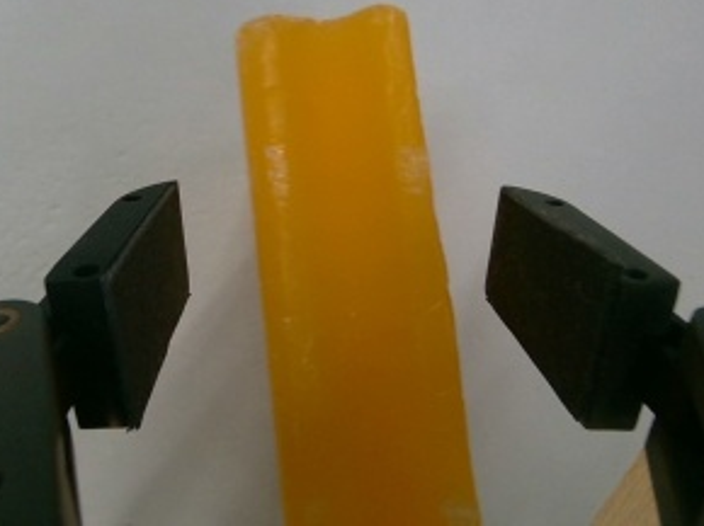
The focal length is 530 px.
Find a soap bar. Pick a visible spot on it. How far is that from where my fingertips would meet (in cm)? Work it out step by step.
Where the fingertips would meet: pixel (326, 212), depth ≈ 10.8 cm
Soap bar: pixel (358, 311), depth ≈ 8.1 cm
Ahead = object depth - fingertip depth = 8.1 - 10.8 = -2.7 cm
Right of the fingertips ≈ 0.4 cm
Down from the fingertips ≈ 1.6 cm
Distance = √(ahead² + right² + down²) = √((-2.7)² + 0.4² + 1.6²) = 3.2 cm
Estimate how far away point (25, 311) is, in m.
0.08
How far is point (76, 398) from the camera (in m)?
0.08
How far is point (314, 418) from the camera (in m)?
0.08
